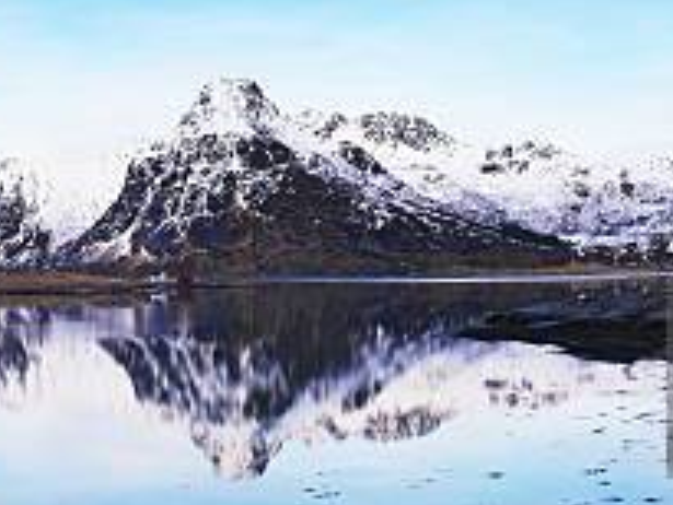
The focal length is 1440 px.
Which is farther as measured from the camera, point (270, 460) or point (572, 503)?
point (270, 460)

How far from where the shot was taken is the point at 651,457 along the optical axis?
138ft

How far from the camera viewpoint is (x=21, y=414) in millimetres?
62587

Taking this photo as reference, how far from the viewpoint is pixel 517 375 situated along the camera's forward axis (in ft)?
231

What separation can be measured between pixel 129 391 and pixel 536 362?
2163 centimetres

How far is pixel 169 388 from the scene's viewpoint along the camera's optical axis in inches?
2842

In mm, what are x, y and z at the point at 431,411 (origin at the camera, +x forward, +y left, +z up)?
(57771, -3828, -6392)

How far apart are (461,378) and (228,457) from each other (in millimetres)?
25371

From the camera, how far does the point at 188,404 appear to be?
64841 millimetres

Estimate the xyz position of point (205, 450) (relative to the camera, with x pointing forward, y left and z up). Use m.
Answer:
(49.23, 4.37, -6.69)

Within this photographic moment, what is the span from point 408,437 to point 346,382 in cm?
2235

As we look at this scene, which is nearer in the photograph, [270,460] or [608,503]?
[608,503]

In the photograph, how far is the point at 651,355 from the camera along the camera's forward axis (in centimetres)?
7735

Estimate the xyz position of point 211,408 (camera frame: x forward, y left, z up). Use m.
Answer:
(62.77, 5.29, -6.70)

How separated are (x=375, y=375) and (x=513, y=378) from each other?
895cm

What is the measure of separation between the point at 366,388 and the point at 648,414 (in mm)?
19766

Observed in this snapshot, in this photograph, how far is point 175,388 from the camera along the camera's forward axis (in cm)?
7221

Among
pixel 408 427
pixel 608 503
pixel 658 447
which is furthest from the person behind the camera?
pixel 408 427

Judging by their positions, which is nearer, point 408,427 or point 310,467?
point 310,467

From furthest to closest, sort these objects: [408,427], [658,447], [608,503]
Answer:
[408,427] → [658,447] → [608,503]

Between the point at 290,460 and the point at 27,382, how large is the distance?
114 feet

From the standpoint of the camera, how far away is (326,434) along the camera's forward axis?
52.5 metres

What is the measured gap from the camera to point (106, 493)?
132 feet
